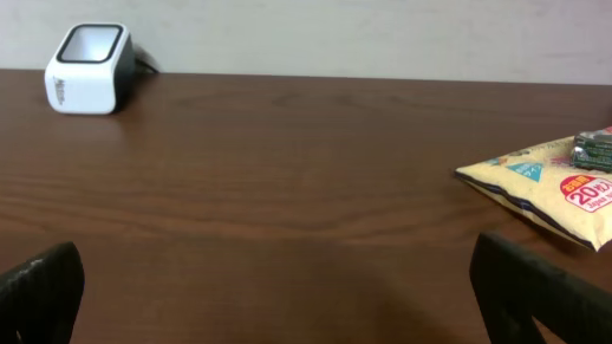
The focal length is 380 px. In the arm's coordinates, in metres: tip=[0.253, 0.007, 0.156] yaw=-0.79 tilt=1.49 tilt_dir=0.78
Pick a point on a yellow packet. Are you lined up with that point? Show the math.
Yellow packet: pixel (555, 188)
Spot straight below the gripper: below the image
Gap right in the image ≈ 0.235 m
Gap up in the image ≈ 0.188 m
Image right, in the arm's axes = (cos(yaw), sin(yaw)) = (cos(-0.79), sin(-0.79)) = (0.704, -0.710)
Image up, in the arm's axes = (-sin(yaw), cos(yaw)) = (0.710, 0.704)
Move = gap right * image right + gap up * image up = 0.235 * (0.704, -0.710) + 0.188 * (0.710, 0.704) = (0.299, -0.034) m
Target = tip + move = (0.253, 0.007) + (0.299, -0.034) = (0.552, -0.027) m
Distance to move = sqrt(0.299^2 + (-0.034)^2) = 0.301 m
Lined up (within 0.02 m)? 0.301 >= 0.02, so no
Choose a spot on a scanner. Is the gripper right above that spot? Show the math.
Scanner: pixel (90, 69)
Spot straight below the gripper: below the image
Gap right in the image ≈ -0.220 m
Gap up in the image ≈ 0.372 m
Image right, in the arm's axes = (cos(yaw), sin(yaw)) = (cos(-0.79), sin(-0.79)) = (0.704, -0.710)
Image up, in the arm's axes = (-sin(yaw), cos(yaw)) = (0.710, 0.704)
Move = gap right * image right + gap up * image up = -0.220 * (0.704, -0.710) + 0.372 * (0.710, 0.704) = (0.109, 0.418) m
Target = tip + move = (0.253, 0.007) + (0.109, 0.418) = (0.362, 0.425) m
Distance to move = sqrt(0.109^2 + 0.418^2) = 0.432 m
Lined up (within 0.02 m)? 0.432 >= 0.02, so no
